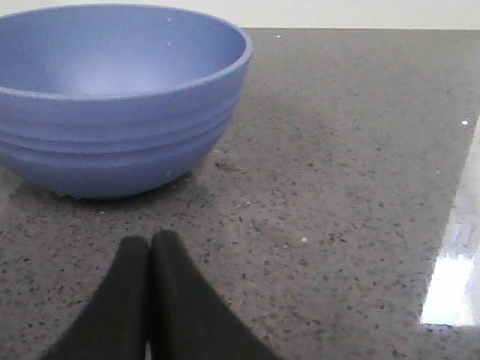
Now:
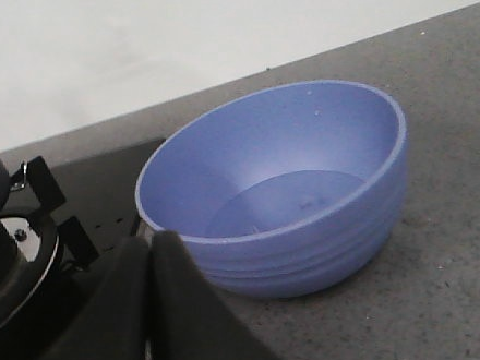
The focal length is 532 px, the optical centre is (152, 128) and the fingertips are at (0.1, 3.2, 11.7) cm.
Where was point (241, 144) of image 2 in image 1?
[81, 52]
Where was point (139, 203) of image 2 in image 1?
out of view
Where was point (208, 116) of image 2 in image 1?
[57, 9]
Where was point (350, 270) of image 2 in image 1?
[156, 179]
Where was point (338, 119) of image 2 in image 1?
[188, 54]
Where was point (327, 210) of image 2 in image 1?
[152, 90]
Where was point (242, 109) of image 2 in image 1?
[95, 16]
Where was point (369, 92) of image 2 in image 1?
[225, 27]
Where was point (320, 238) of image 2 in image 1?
[133, 120]
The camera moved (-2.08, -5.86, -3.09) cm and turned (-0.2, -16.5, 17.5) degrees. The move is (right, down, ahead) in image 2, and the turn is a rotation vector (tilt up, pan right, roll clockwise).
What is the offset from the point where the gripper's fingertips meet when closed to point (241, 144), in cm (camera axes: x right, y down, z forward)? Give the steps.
In image 1: (81, 52)
Lens distortion: small
With the camera's turn undone = (81, 52) rotated by (0.2, 16.5, -17.5) degrees = (213, 52)
Shift in y = 52 - 144 = -92 px
Pixels from centre = 52 - 128 = -76 px
Depth = (focal length * move down - pixels from centre * move ahead) / shift = (532 * (-5.86) - (-76) * (-3.09)) / (-92) = (-3117.52 - 234.84) / (-92) = -3352.36 / (-92) = 36.4 cm
Right of the camera = (x - centre x) * depth / focal length = (241 - 152) * 36.4 / 532 = 6.1 cm
Down from the camera = (y - centre y) * depth / focal length = (144 - 128) * 36.4 / 532 = 1.1 cm
Offset = (right, down, depth) - fingertips = (6.1, 1.1, 36.4) - (0.1, 3.2, 11.7) = (6.0, -2.1, 24.7) cm
Would closing now pinch that exact spot? no
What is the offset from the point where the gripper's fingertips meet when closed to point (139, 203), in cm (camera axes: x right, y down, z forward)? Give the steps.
In image 1: out of view, so can't triangulate
Estimated depth ~ 29.6 cm
Right of the camera = (x - centre x) * depth / focal length = (139 - 152) * 29.6 / 532 = -0.7 cm
Down from the camera = (y - centre y) * depth / focal length = (203 - 128) * 29.6 / 532 = 4.2 cm
Offset = (right, down, depth) - fingertips = (-0.7, 4.2, 29.6) - (0.1, 3.2, 11.7) = (-0.8, 1.0, 17.9) cm
Would closing now pinch that exact spot? no
